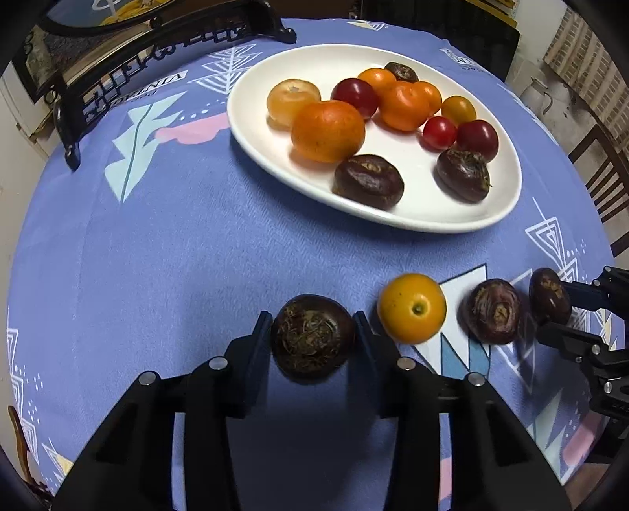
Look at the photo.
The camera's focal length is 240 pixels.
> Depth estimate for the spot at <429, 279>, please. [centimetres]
10.8
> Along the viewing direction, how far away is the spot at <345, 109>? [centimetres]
12.2
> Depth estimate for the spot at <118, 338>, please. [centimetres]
11.4
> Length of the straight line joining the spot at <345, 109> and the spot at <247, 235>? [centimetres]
9.7
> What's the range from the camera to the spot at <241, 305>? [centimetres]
12.8
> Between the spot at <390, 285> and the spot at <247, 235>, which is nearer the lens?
spot at <390, 285>
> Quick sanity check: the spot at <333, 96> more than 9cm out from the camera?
yes
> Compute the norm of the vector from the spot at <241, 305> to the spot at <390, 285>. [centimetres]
7.9
